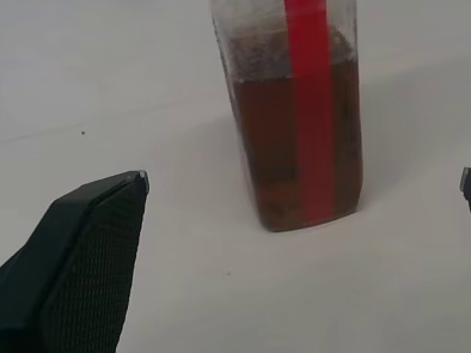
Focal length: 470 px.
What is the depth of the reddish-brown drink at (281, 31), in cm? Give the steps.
Physical span ~ 4.6 cm
Endpoints: (217, 46), (356, 14)
Span in pixels = sqrt((356 - 217)**2 + (46 - 14)**2) = 143 px
Distance from the camera = focal length * physical span / span in pixels = 470 * 4.6 / 143 = 15.1 cm
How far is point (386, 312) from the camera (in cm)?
15.0
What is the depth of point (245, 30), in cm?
14.9
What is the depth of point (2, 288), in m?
0.061
